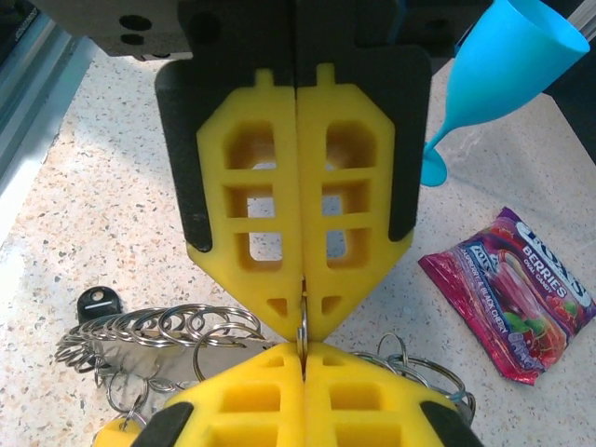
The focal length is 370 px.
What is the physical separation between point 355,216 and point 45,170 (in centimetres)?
25.2

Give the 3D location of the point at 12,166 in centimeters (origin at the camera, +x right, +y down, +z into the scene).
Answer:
(-19.4, -4.1, 24.4)

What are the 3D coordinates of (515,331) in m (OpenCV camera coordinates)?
(0.173, 0.083, 0.290)

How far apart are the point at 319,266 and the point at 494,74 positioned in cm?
28.6

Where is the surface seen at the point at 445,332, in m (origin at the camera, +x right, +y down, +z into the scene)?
(0.118, 0.086, 0.294)

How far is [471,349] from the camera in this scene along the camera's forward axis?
294mm

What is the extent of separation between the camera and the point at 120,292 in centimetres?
22.2

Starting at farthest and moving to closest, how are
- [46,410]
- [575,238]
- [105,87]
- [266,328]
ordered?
[575,238] > [105,87] > [266,328] > [46,410]

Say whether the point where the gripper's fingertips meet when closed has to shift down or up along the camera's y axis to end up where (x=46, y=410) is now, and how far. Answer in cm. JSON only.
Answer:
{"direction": "down", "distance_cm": 5.7}

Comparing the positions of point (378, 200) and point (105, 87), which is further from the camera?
point (105, 87)

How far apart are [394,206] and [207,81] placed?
0.05m

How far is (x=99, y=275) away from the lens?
22.3 cm

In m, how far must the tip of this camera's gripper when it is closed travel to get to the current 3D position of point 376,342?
0.19

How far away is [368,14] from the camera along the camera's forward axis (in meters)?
0.07

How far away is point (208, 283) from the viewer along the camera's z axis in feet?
0.80

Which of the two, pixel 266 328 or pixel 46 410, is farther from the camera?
pixel 266 328

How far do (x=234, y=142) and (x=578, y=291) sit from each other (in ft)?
1.27

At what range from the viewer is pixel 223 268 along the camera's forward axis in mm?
83

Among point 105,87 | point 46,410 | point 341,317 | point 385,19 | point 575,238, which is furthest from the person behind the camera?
point 575,238

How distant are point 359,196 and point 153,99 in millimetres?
292

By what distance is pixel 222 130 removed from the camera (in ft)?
0.24

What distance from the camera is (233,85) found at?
7.0 centimetres

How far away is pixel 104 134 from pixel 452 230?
0.32 meters

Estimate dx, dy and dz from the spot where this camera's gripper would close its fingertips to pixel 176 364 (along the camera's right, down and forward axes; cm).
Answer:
(-6.8, 4.0, 10.4)

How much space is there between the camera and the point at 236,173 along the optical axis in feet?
0.25

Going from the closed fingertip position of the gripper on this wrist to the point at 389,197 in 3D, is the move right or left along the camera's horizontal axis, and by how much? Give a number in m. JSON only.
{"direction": "right", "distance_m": 0.018}

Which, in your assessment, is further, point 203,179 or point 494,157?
point 494,157
